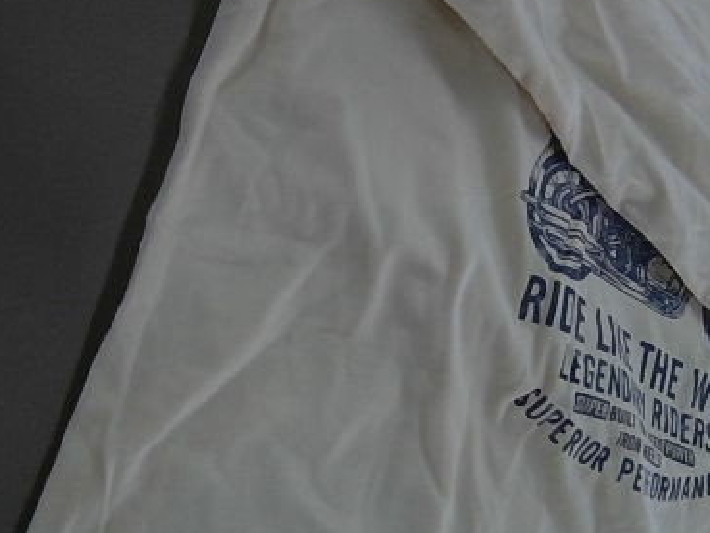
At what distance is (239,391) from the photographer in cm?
25.9

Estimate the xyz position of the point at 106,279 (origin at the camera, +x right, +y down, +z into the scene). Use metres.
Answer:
(-0.064, 0.004, 0.242)

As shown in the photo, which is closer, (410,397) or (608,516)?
(410,397)

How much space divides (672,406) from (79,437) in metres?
0.244

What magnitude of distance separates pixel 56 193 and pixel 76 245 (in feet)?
0.045

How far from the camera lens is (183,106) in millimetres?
254

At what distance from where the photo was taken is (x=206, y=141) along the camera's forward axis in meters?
0.256

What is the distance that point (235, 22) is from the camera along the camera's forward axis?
261 millimetres

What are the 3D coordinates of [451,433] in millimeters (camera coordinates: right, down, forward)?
(32, 56, 296)

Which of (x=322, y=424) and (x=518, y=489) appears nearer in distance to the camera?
(x=322, y=424)

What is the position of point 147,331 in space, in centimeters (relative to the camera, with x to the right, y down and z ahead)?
(-5.5, 1.8, 24.5)

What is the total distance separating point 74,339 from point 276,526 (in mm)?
79

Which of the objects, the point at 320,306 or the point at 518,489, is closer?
the point at 320,306

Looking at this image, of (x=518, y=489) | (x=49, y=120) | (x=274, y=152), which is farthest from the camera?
(x=518, y=489)

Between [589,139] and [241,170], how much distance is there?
0.474ft

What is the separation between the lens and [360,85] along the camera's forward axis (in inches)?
11.13

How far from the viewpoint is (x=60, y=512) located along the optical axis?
23.1cm

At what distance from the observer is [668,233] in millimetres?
353

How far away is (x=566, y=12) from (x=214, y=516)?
219 millimetres

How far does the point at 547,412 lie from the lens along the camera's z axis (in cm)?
31.5

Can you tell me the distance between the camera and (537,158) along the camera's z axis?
0.322 metres

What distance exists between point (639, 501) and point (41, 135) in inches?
9.80

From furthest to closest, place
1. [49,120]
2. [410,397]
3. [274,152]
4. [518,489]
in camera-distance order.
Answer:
[518,489] > [410,397] > [274,152] > [49,120]
